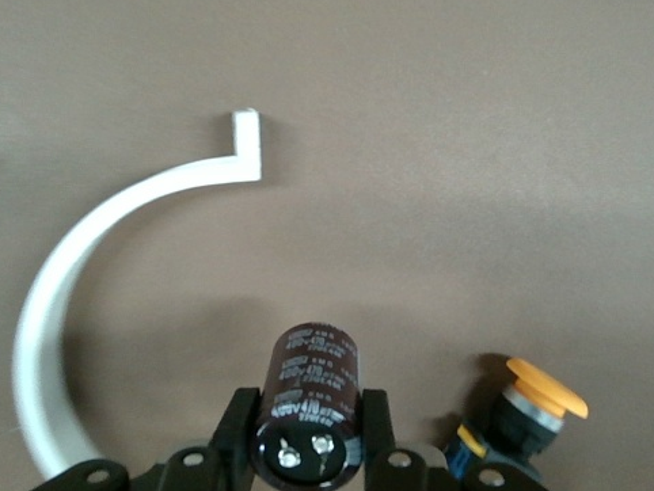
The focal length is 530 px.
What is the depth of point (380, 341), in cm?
23.1
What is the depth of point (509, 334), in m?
0.24
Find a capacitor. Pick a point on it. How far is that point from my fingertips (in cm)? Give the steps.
Where the fingertips would meet: at (309, 439), depth ≈ 16.4 cm
Capacitor: at (305, 448), depth ≈ 13.3 cm
Ahead = object depth - fingertip depth = 13.3 - 16.4 = -3.1 cm
Right of the fingertips ≈ 0.1 cm
Down from the fingertips ≈ -1.0 cm
Distance = sqrt(ahead^2 + right^2 + down^2) = sqrt((-3.1)^2 + 0.1^2 + (-1.0)^2) = 3.3 cm
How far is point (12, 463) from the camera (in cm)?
20.7
